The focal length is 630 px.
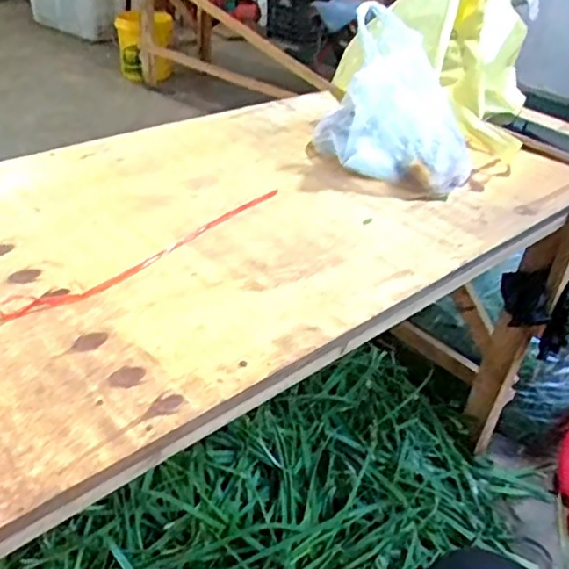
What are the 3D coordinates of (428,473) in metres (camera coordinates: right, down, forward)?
(0.248, 0.325, 1.085)

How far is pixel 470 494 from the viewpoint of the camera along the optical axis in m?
1.108

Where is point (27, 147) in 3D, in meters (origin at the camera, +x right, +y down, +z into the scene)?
(-0.882, -0.469, 2.157)

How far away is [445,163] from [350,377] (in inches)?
19.05

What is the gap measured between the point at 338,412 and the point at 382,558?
0.785 ft

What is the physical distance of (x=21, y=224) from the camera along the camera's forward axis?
613 millimetres

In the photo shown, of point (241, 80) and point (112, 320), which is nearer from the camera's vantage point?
point (112, 320)

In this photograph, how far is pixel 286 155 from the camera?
2.649ft

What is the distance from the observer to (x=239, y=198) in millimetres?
689

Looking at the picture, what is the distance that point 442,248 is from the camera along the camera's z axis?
63.5 centimetres

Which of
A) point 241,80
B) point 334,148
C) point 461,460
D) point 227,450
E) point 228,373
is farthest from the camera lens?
point 241,80

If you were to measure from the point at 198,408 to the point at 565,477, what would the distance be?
1029mm

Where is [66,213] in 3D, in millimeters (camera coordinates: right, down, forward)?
(-222, -72, 638)

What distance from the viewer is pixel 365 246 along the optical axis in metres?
0.631

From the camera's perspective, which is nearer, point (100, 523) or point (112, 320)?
point (112, 320)

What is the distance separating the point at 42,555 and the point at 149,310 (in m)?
0.496

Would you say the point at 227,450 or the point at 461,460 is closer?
the point at 227,450

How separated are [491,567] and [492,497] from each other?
0.144 meters

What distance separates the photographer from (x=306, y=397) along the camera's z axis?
1.063 m

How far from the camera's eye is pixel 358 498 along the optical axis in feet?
3.246

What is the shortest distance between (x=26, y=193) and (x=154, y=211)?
0.447 feet

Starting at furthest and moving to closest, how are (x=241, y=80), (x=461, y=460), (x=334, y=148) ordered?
(x=241, y=80), (x=461, y=460), (x=334, y=148)

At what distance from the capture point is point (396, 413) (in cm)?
111.5
